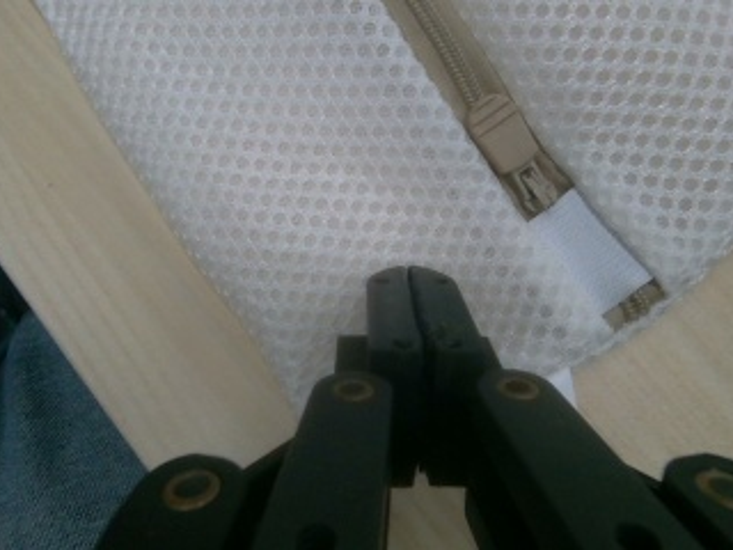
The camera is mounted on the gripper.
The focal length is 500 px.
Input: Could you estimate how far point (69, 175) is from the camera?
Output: That's 12.0 cm.
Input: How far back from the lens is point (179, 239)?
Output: 11.7 cm from the camera.
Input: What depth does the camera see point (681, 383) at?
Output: 11.4 cm, roughly.
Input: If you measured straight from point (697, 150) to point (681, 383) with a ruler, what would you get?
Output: It's about 5.3 cm.
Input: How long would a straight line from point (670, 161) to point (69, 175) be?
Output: Estimated: 14.0 cm.
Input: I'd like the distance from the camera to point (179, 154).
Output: About 11.5 cm from the camera.
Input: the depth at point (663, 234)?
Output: 11.2 cm from the camera.
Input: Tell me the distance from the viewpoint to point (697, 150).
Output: That's 11.0 cm.
